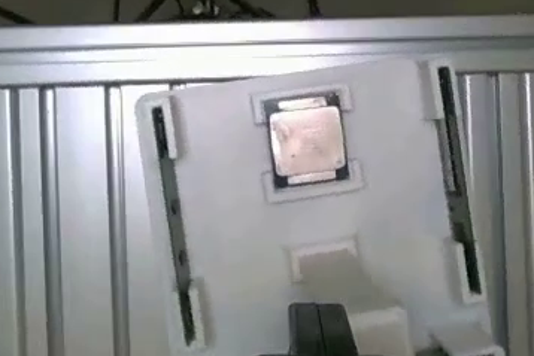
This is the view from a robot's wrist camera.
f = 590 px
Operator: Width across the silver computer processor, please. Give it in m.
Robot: 0.043 m
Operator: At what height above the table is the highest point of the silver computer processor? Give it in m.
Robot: 0.021 m
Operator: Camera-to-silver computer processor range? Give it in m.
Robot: 0.345 m
